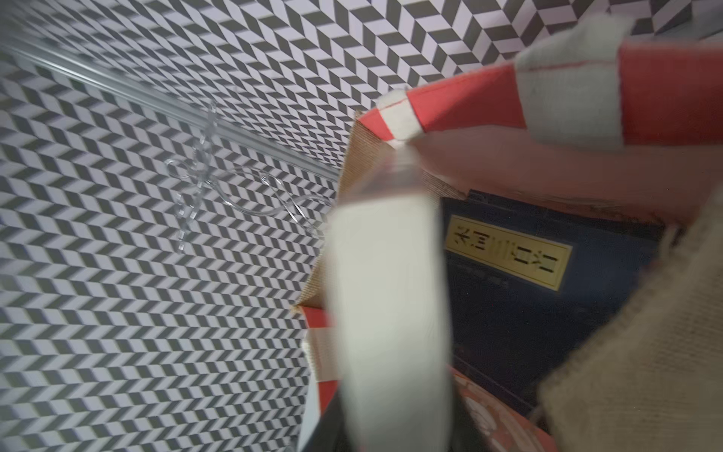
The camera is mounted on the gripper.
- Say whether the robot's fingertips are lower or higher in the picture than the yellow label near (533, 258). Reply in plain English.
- In the picture, the robot's fingertips appear lower than the yellow label near (533, 258).
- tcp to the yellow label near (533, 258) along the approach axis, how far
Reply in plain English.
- Projected onto the approach axis, the distance from the fingertips to the yellow label near (533, 258) comes to 8.7 centimeters.
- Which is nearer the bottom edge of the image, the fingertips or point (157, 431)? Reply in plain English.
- Point (157, 431) is closer to the bottom edge than the fingertips.
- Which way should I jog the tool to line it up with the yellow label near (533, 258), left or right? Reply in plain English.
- With the gripper as reference, the yellow label near (533, 258) sits to the right.
